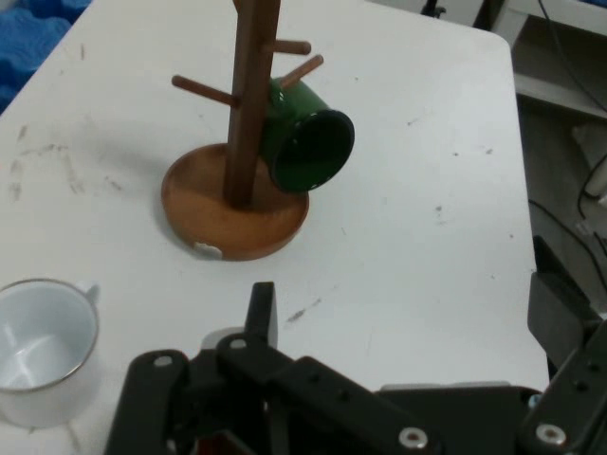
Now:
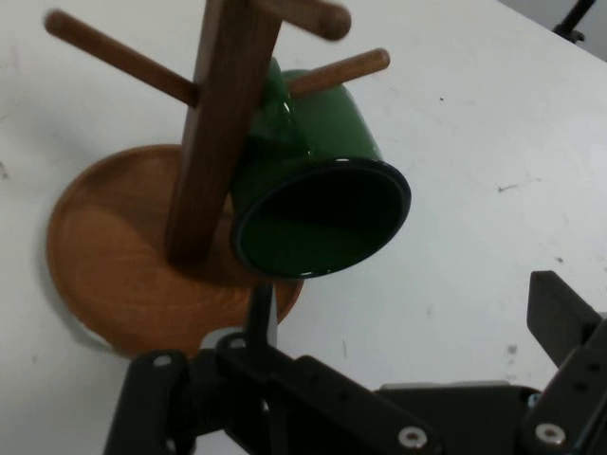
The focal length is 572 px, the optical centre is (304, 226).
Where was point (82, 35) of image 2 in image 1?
[189, 84]
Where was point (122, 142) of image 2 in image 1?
[174, 154]
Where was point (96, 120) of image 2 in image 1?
[154, 146]
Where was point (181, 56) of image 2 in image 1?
[186, 96]
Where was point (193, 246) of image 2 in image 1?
[243, 192]
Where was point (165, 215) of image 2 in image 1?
[219, 184]
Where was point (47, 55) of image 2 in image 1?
[108, 116]
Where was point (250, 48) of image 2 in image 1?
[261, 71]
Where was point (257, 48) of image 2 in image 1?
[264, 70]
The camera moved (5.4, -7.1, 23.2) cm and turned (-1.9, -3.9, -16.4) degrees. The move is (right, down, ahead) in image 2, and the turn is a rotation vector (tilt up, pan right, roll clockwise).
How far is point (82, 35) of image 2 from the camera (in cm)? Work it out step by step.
Same point in image 1: (189, 84)
Lens distortion: small
Corrected for the turn = (189, 84) rotated by (1.9, 3.9, 16.4) degrees = (275, 44)
Shift in x = 275 - 82 = 193 px
Pixels from centre = 275 - 304 = -29 px
Depth = (focal length * move right - pixels from centre * move ahead) / shift = (572 * 5.4 - (-29) * 23.2) / 193 = (3088.8 - (-672.8)) / 193 = 3761.6 / 193 = 19.5 cm
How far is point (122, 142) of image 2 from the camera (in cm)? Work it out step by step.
Same point in image 1: (174, 154)
Lens distortion: small
Corrected for the turn = (174, 154) rotated by (1.9, 3.9, 16.4) degrees = (241, 108)
Shift in x = 241 - 122 = 119 px
Pixels from centre = 241 - 304 = -63 px
Depth = (focal length * move right - pixels from centre * move ahead) / shift = (572 * 5.4 - (-63) * 23.2) / 119 = (3088.8 - (-1461.6)) / 119 = 4550.4 / 119 = 38.2 cm
